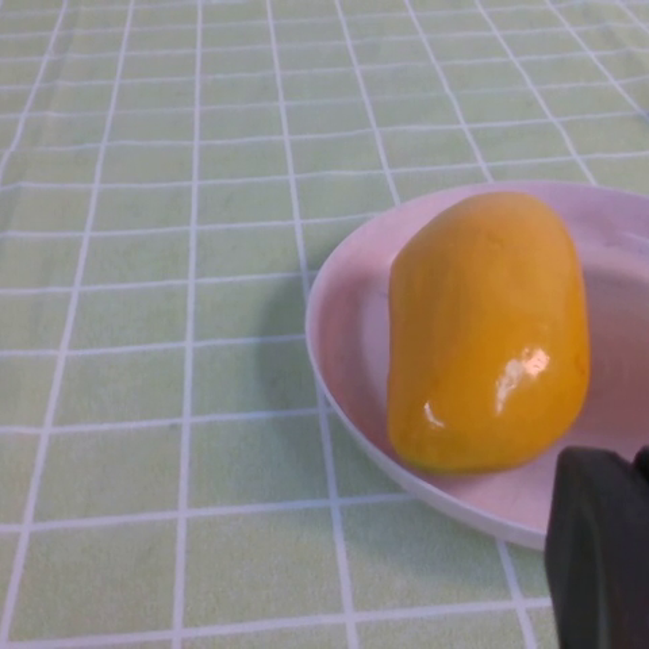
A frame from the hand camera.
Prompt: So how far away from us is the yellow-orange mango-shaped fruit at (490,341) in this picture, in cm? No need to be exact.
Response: 23

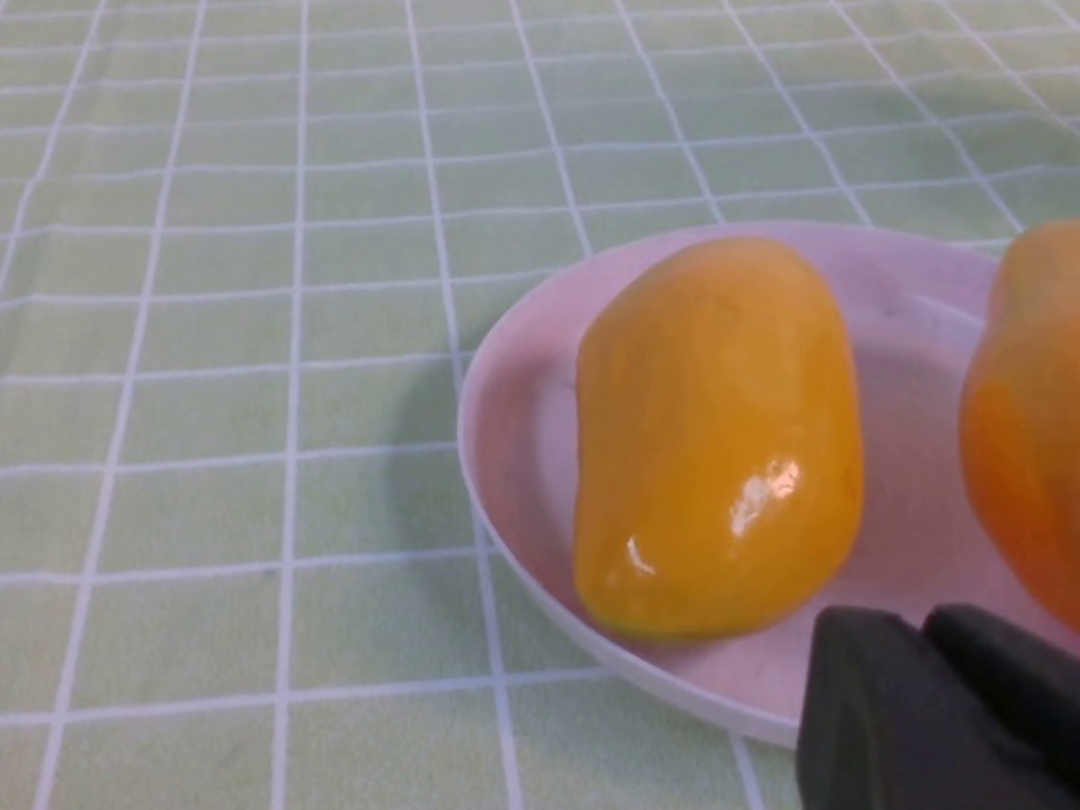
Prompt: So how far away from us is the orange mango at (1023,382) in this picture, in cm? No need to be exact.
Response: 24

